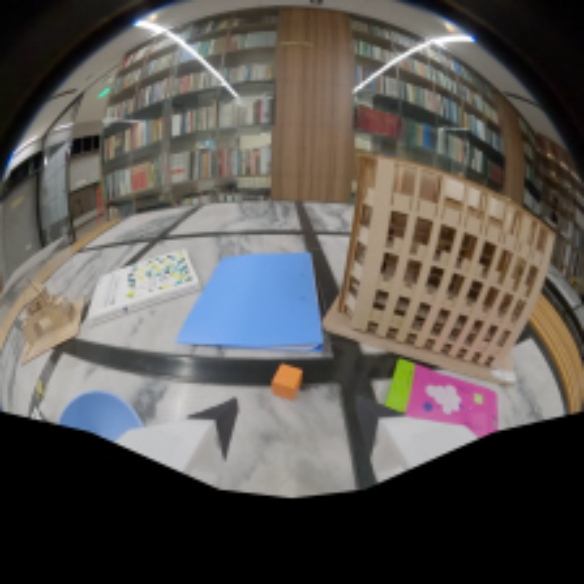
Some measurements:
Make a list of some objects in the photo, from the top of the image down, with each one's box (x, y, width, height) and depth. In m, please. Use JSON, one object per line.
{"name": "white patterned book", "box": [86, 250, 115, 76], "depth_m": 0.461}
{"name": "blue folder", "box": [177, 253, 146, 99], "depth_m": 0.411}
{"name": "pink and green notebook", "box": [386, 360, 112, 78], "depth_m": 0.248}
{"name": "orange cube", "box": [271, 365, 31, 34], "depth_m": 0.252}

